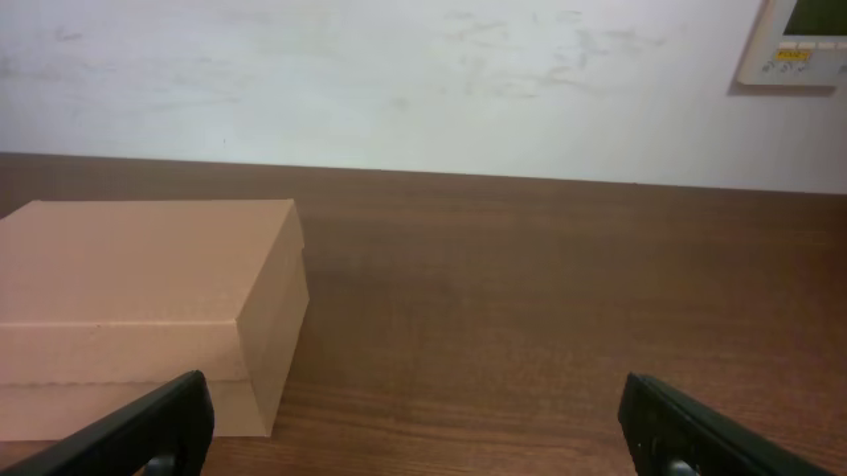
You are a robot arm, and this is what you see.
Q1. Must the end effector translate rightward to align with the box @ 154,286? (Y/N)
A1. N.

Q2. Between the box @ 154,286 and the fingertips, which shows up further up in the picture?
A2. The box @ 154,286.

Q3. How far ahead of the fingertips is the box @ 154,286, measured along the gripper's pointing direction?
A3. ~12.9cm.

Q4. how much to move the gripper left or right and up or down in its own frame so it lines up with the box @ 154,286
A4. Left 14.7cm; down 5.1cm.

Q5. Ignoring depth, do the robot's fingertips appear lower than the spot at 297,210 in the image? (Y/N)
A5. Y.

